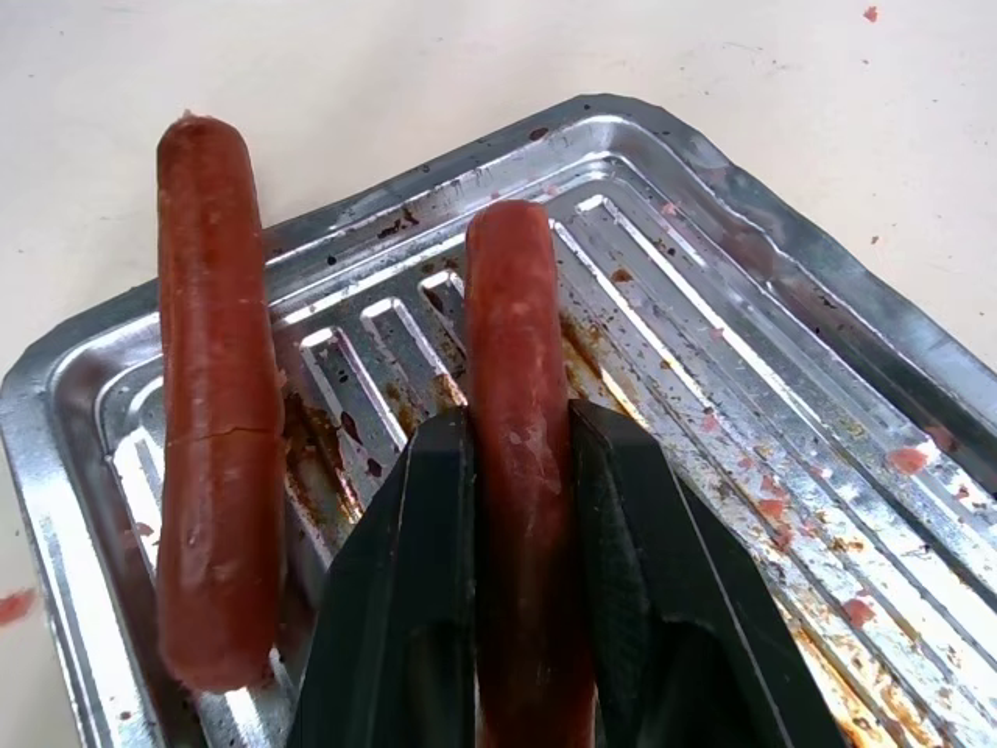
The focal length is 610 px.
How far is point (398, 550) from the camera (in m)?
0.064
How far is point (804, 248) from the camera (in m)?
0.122
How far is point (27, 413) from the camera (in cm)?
10.7
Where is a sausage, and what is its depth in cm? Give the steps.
Pixel: (223, 486)
Opposite edges: (165, 403), (281, 403)
Apparent size = 281 - 165 = 116 px
Real size ≈ 1.8 cm
Distance = focal length * real size / apparent size = 610 * 1.8 / 116 = 9.5 cm
